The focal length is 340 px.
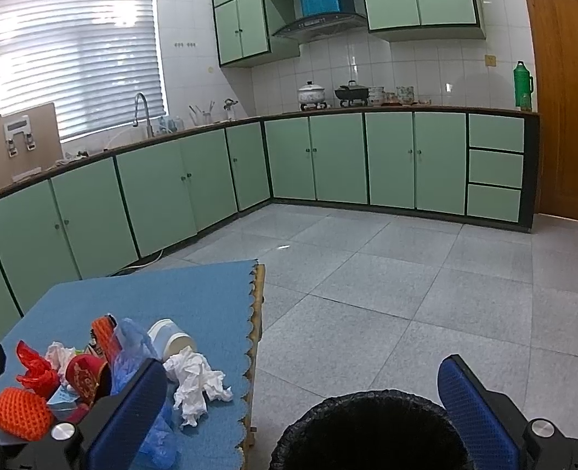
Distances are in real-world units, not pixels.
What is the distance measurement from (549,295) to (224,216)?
7.346ft

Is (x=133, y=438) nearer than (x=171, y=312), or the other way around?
(x=133, y=438)

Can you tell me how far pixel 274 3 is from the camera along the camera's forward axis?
2549 millimetres

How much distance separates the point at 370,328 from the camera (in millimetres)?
1210

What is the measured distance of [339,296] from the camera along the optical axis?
1.448 meters

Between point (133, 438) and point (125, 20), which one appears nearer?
point (133, 438)

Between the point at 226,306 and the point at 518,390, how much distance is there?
921mm

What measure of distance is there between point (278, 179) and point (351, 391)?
2219mm

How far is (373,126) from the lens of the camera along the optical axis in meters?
2.221

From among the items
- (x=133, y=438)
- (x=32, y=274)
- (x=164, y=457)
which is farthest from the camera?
(x=32, y=274)

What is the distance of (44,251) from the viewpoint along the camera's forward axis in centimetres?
151.9

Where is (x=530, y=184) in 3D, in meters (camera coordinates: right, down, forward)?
(1.480, -0.346, 1.684)

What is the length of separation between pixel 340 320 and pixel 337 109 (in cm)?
165.5

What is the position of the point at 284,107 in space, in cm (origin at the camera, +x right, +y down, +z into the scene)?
(-5.5, -128.2, 322.7)

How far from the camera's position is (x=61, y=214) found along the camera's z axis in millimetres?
1588

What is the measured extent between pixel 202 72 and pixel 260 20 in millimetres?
728

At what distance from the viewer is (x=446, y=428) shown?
0.459 m

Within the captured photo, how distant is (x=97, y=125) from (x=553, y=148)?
342.0cm

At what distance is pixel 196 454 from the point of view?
279 mm

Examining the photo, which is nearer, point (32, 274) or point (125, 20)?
point (32, 274)

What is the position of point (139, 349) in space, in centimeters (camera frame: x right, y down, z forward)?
(-16.6, 12.2, 32.9)

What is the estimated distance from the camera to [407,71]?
2.405 meters

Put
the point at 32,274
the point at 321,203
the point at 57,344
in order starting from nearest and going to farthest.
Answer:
the point at 57,344, the point at 32,274, the point at 321,203
